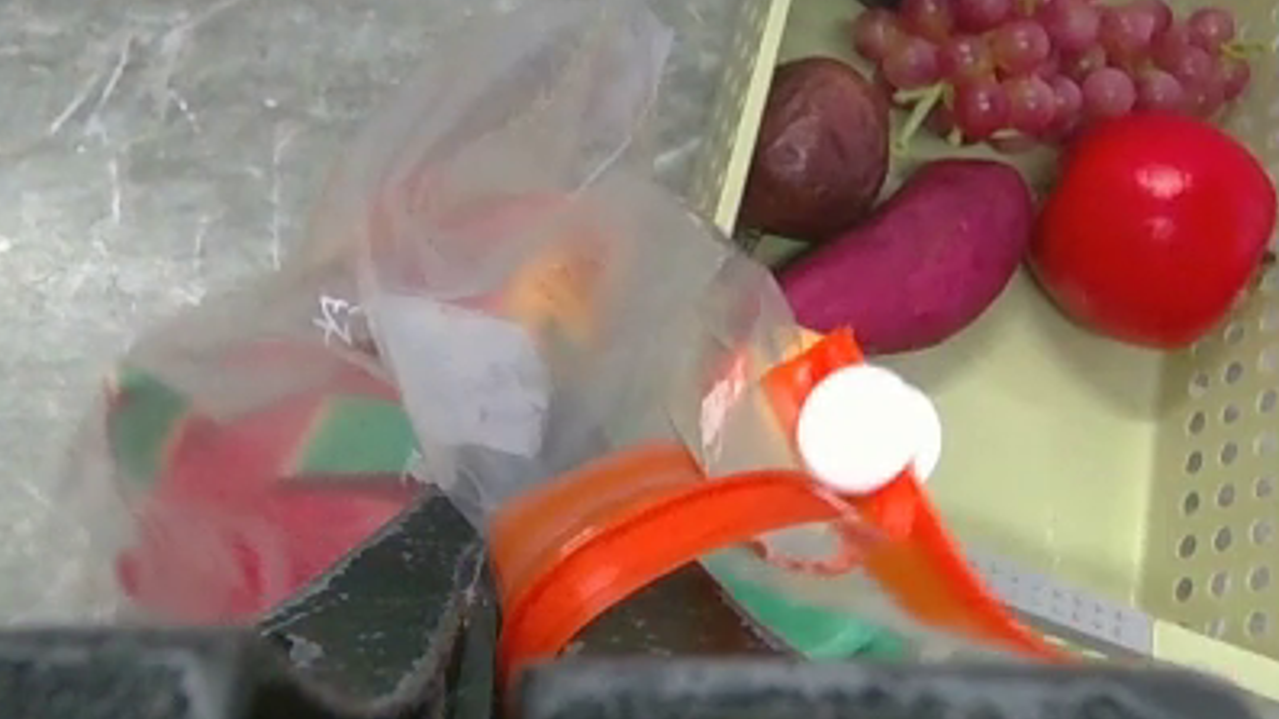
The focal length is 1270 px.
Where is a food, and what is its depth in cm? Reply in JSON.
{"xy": [1161, 214], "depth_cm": 40.0}
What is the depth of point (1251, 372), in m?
0.414
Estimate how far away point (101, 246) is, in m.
0.369
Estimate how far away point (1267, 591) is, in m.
0.374
